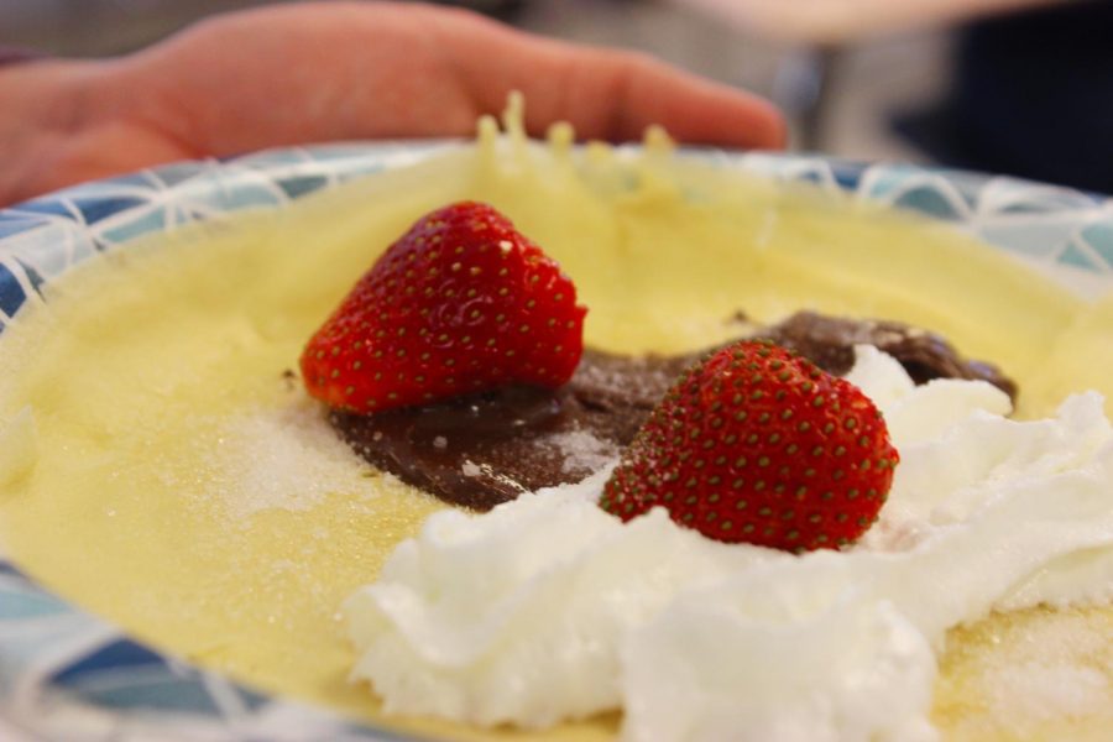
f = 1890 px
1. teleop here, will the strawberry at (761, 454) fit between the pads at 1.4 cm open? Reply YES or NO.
NO
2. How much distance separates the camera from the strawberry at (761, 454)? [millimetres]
220 mm, roughly.
